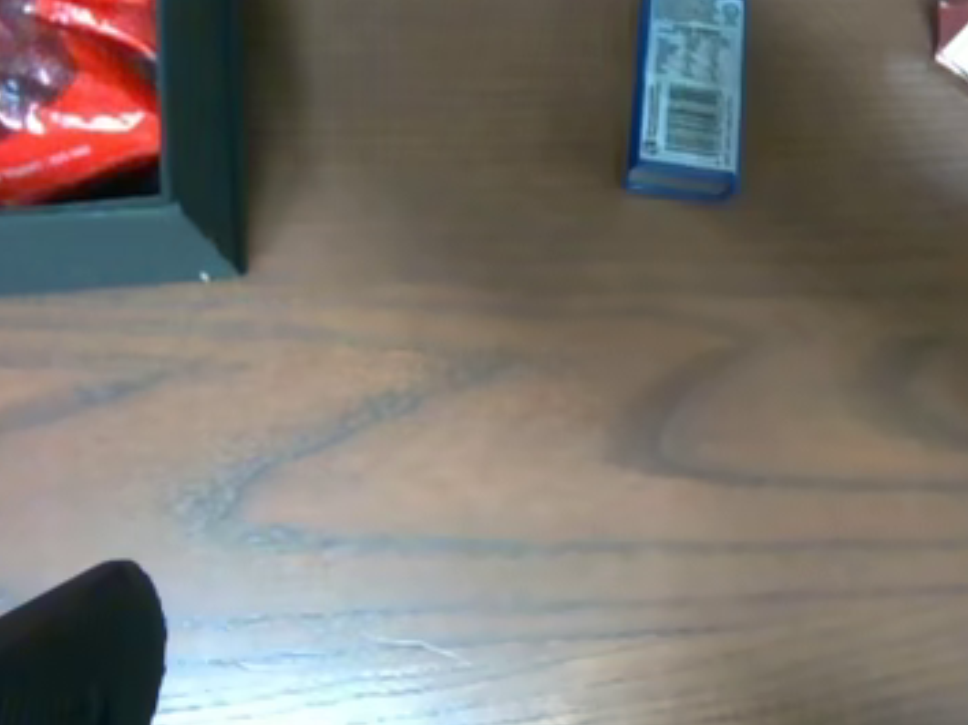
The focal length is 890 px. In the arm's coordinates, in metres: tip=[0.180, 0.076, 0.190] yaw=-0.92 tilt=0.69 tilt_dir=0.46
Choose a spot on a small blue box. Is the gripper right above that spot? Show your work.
Small blue box: pixel (687, 132)
Where the gripper would land: (494, 566)
Gap right in the image ~ 0.060 m
Gap up in the image ~ 0.145 m
Image right, in the arm's axes = (cos(yaw), sin(yaw)) = (cos(-0.92), sin(-0.92)) = (0.606, -0.796)
Image up, in the arm's axes = (-sin(yaw), cos(yaw)) = (0.796, 0.606)
Move = gap right * image right + gap up * image up = 0.060 * (0.606, -0.796) + 0.145 * (0.796, 0.606) = (0.152, 0.040) m
New position = tip + move = (0.180, 0.076) + (0.152, 0.040) = (0.332, 0.116) m
Distance to move = sqrt(0.152**2 + 0.040**2) = 0.157 m
Lined up (within 0.02 m)? 0.157 >= 0.02, so no
